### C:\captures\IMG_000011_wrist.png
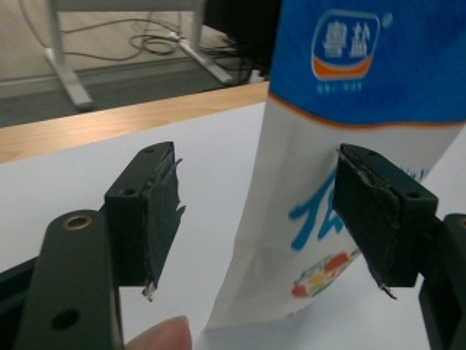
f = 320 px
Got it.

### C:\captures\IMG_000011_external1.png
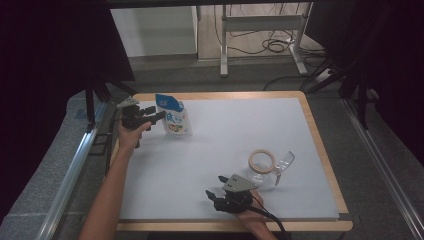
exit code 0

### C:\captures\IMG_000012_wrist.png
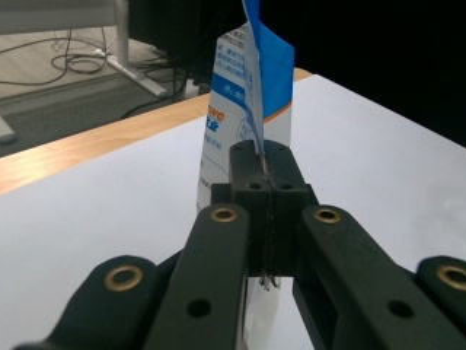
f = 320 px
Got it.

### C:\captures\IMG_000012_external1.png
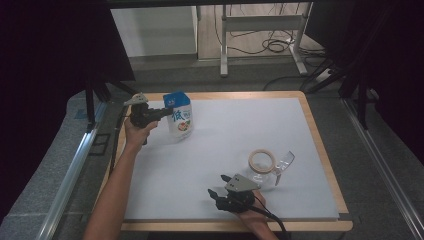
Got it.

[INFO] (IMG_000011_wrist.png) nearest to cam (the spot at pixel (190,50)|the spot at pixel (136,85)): the spot at pixel (136,85)
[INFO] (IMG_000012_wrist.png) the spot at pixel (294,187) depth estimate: 89 millimeters
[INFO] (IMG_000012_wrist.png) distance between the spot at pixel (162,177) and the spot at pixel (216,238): 245 millimeters
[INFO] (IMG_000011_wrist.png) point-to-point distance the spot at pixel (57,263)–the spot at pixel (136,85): 1676 millimeters
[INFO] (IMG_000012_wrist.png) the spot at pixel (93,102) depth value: 1601 millimeters
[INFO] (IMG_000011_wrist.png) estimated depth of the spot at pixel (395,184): 78 millimeters
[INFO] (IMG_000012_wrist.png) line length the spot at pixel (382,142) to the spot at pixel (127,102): 1474 millimeters
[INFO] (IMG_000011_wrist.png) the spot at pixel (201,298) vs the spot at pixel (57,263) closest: the spot at pixel (57,263)
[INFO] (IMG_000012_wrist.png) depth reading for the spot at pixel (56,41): 2035 millimeters
